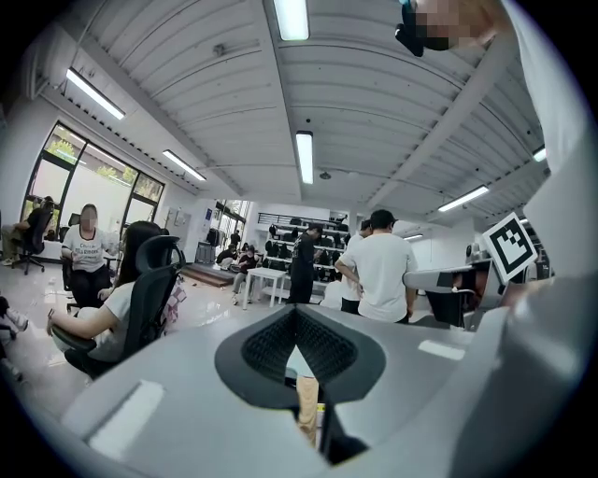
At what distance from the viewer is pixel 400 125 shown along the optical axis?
1304 millimetres

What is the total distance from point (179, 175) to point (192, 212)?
1319mm

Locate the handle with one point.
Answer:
[306, 413]

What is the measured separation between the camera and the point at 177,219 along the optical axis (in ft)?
10.968

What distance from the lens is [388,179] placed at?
7.954ft

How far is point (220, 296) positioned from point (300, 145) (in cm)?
325.2

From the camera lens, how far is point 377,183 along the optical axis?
281.3 centimetres

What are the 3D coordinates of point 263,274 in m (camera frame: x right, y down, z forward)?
(-0.582, 0.679, 2.414)

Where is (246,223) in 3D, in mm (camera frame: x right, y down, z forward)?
(-1645, -429, 4421)

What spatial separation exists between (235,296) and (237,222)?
2.666 m

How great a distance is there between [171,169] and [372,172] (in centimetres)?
504.3

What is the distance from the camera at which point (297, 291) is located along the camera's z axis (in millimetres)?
1941

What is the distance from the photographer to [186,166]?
220.4 cm

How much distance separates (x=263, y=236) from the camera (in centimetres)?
437.7

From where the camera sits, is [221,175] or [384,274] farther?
[221,175]

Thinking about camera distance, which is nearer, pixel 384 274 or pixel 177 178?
pixel 384 274

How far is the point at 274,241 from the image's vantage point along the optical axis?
11.291 ft

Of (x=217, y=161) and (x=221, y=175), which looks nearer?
(x=217, y=161)
